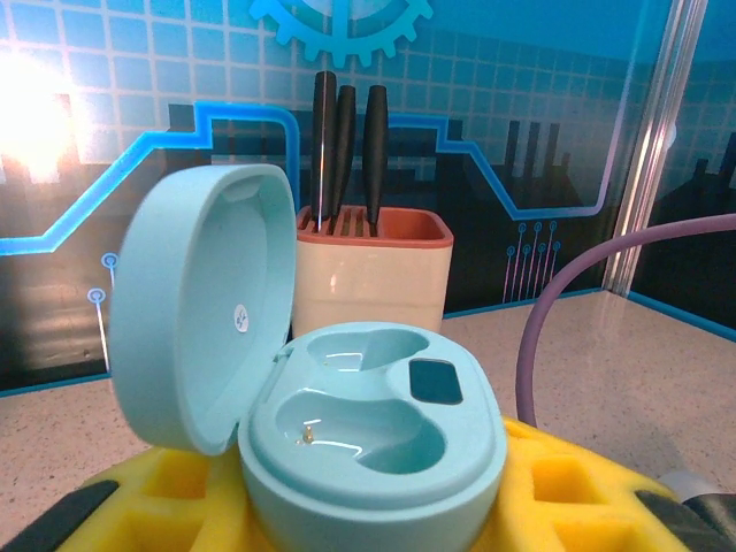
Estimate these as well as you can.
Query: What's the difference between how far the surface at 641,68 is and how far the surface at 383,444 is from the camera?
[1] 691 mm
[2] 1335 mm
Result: [1] 691 mm
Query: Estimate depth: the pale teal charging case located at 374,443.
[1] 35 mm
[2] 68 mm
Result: [2] 68 mm
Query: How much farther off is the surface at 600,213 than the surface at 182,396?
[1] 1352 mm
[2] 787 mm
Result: [2] 787 mm
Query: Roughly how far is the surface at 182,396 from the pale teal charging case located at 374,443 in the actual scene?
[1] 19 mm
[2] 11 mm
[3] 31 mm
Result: [3] 31 mm
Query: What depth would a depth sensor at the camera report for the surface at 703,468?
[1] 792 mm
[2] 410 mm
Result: [2] 410 mm
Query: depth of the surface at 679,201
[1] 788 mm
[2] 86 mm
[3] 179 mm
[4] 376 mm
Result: [1] 788 mm
